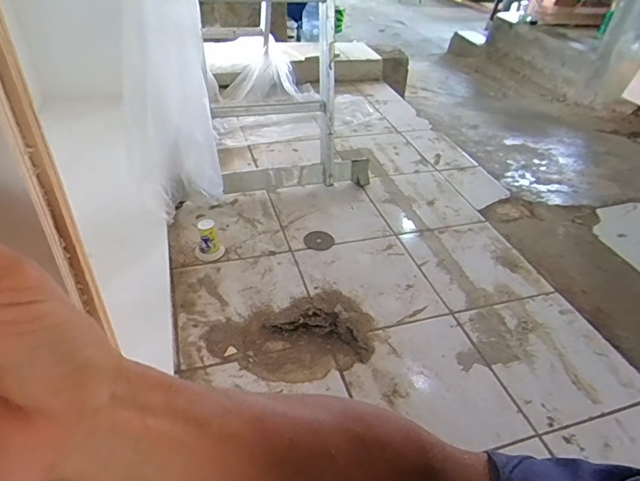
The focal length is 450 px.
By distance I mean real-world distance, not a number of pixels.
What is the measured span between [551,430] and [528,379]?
0.342 feet

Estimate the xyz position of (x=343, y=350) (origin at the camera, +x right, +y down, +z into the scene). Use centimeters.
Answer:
(4.7, 22.1, 90.5)

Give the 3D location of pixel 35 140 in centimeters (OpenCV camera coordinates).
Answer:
(-15.2, -5.3, 24.0)

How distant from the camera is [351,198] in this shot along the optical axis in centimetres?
132.2

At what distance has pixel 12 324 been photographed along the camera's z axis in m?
0.166

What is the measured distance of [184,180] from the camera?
1.137m

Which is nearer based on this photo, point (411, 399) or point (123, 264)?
point (411, 399)

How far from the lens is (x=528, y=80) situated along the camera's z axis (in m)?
2.452

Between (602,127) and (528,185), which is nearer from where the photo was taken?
(528,185)

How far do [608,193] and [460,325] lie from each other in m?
0.814

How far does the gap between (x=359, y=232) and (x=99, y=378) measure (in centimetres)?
104.6

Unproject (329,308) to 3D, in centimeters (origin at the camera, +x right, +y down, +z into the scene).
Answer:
(2.0, 14.9, 99.1)

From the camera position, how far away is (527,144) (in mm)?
1756

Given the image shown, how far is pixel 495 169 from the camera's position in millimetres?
1617

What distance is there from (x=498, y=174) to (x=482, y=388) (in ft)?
3.135

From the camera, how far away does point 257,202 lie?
1286 millimetres

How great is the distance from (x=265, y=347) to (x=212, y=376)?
0.384ft

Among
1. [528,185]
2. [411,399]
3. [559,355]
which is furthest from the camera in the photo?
[528,185]

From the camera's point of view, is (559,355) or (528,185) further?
(528,185)

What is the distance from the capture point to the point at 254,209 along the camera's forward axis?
1.256m

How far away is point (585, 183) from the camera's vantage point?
4.852 feet

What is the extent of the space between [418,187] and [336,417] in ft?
3.864

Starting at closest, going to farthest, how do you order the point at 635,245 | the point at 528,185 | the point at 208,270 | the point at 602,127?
the point at 208,270 → the point at 635,245 → the point at 528,185 → the point at 602,127
